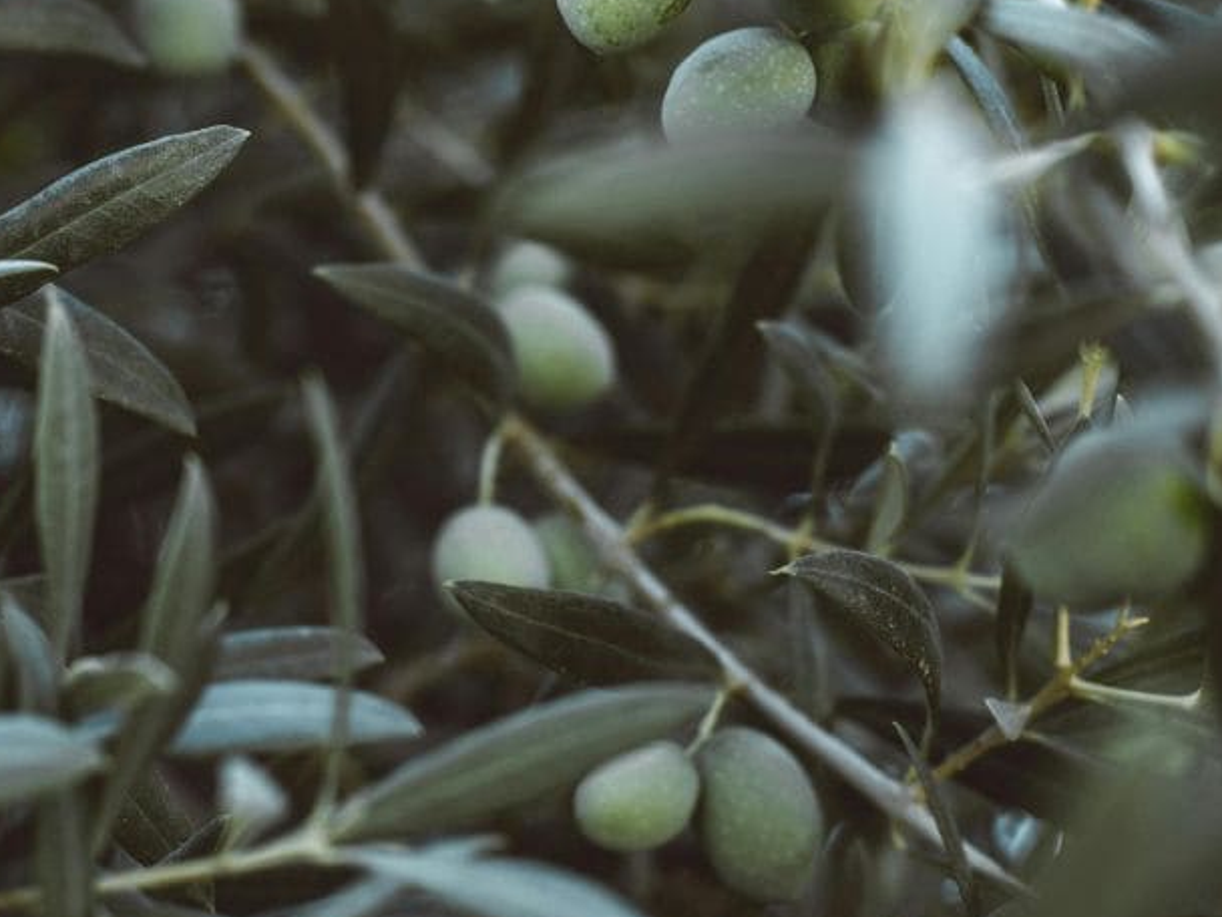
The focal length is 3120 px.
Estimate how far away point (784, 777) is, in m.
0.45
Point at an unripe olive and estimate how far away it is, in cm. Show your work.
Pixel: (1112, 521)
Edges: (1022, 572), (1190, 475)
Span in pixels = sqrt((1190 - 1022)**2 + (572 - 475)**2) = 194 px
Actual span ~ 2.1 cm
Distance = focal length * actual span / span in pixels = 3120 * 2.1 / 194 = 33.8 cm
